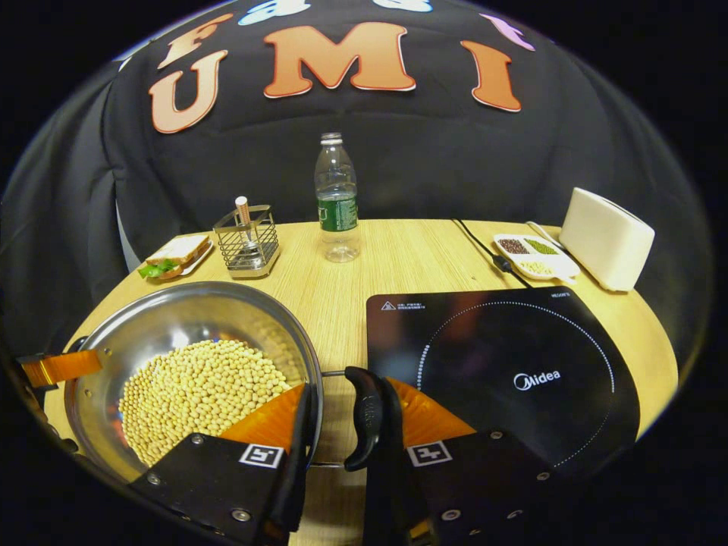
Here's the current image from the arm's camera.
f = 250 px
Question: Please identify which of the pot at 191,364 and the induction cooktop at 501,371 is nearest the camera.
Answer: The induction cooktop is closest.

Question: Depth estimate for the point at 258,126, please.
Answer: Somewhere near 44.2 cm.

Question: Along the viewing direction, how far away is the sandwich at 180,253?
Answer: Roughly 35.2 cm from the viewpoint.

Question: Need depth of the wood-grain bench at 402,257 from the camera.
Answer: 40.5 cm, roughly.

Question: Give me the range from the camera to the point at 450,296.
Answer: Depth: 24.0 cm.

